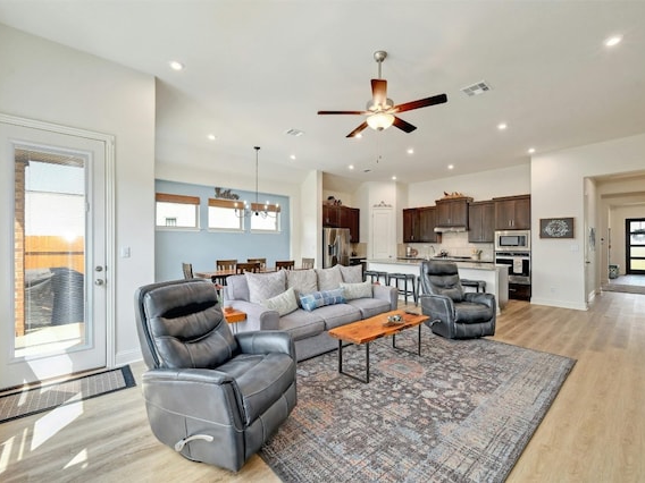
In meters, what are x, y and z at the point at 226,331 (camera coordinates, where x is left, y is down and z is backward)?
(0.77, 0.73, -2.48)

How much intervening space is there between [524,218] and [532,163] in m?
1.27

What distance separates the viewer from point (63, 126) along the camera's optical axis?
3088 mm

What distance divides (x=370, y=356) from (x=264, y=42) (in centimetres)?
344

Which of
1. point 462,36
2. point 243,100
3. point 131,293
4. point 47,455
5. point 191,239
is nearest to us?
point 47,455

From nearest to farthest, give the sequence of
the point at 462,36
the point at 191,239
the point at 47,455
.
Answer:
the point at 47,455
the point at 462,36
the point at 191,239

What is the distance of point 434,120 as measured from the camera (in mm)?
4644

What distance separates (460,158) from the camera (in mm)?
6671

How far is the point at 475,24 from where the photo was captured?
8.44 feet

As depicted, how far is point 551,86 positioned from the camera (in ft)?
11.6

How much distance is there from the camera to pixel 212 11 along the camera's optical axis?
8.42 ft

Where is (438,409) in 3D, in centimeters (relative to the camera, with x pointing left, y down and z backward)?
(-92, 132, -234)

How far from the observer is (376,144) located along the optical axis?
585cm

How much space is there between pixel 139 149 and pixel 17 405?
2.60 meters

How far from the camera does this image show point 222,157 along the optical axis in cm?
664

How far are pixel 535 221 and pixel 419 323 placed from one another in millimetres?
4683

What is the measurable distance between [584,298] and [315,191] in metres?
6.18

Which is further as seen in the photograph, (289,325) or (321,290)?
(321,290)

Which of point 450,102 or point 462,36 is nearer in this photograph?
point 462,36

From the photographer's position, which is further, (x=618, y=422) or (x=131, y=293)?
(x=131, y=293)

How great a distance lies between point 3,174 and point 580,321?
7.66 m

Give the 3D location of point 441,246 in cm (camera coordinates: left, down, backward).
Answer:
(-355, 15, -890)

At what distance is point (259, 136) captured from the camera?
5477 millimetres
